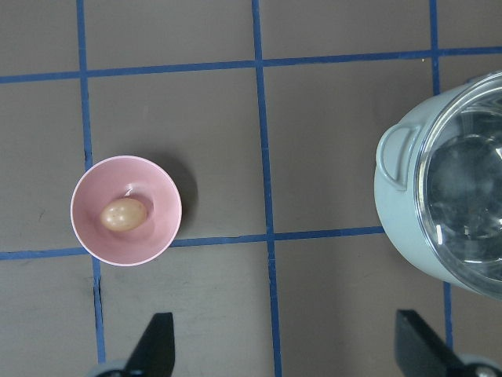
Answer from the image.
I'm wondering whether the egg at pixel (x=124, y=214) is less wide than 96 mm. Yes
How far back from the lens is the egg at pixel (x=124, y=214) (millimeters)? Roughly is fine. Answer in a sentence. From where the picture was taken, the egg at pixel (x=124, y=214) is about 467 mm away.
